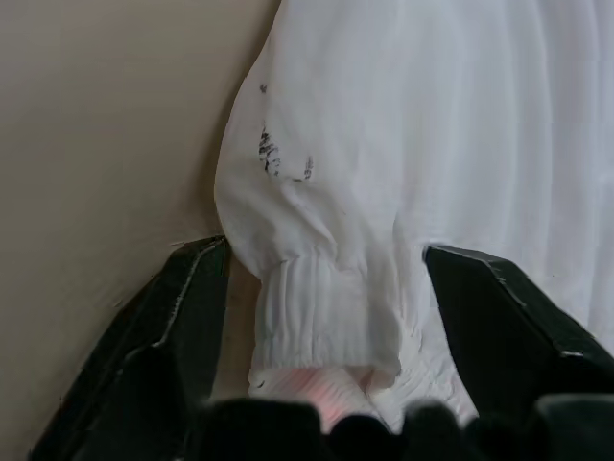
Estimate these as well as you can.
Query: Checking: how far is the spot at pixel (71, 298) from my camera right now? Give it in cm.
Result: 8.6 cm.
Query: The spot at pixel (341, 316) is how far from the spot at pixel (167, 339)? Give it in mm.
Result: 45 mm.
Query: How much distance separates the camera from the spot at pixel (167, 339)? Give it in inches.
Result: 2.4 in.
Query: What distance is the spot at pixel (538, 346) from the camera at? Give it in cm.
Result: 6.2 cm.
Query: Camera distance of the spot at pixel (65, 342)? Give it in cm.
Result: 8.6 cm.
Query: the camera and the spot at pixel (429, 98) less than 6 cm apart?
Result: No.
